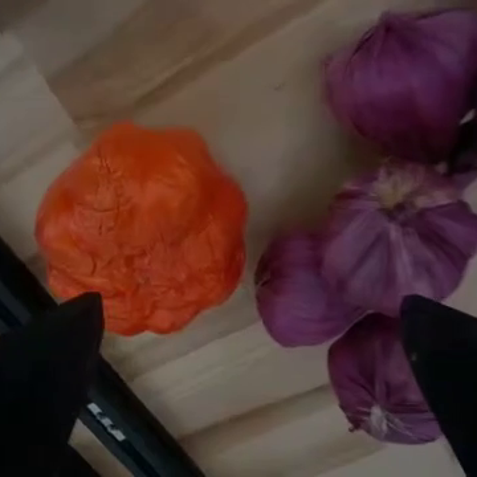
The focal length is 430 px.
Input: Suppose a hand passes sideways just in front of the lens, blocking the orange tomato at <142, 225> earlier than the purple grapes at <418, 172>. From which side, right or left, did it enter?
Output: Left
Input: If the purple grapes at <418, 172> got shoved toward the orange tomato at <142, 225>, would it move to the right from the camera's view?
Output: No
